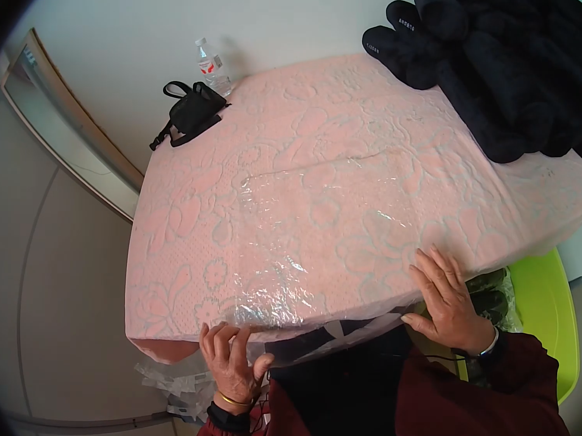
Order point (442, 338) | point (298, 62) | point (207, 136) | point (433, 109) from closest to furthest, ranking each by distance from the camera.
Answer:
point (442, 338) → point (433, 109) → point (207, 136) → point (298, 62)

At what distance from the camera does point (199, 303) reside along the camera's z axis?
0.378 m

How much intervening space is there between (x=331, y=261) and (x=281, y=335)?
0.206 m

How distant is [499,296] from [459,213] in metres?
0.678

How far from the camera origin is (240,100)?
0.655 metres

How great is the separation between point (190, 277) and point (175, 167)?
1.031ft

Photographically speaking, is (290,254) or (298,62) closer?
(290,254)

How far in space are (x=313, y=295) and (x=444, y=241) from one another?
230mm

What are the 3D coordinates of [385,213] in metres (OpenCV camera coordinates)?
(0.157, -0.009, 0.376)

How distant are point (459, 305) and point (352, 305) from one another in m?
0.156

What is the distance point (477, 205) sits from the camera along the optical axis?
1.103 feet

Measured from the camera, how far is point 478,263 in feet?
0.964

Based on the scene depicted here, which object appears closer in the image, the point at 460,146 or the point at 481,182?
the point at 481,182

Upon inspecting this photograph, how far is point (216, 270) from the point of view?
0.402 m

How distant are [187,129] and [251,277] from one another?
507 mm

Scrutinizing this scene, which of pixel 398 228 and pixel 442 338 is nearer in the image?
pixel 442 338

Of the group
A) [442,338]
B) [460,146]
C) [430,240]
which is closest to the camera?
[442,338]

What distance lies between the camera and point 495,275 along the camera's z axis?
25.74 inches

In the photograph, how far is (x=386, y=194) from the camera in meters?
0.392

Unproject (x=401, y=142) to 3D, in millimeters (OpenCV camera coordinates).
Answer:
(228, -162, 444)

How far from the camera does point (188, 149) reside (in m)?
0.592

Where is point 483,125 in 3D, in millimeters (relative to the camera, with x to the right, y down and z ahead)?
(382, -198, 338)

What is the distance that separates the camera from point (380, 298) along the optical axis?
319 millimetres
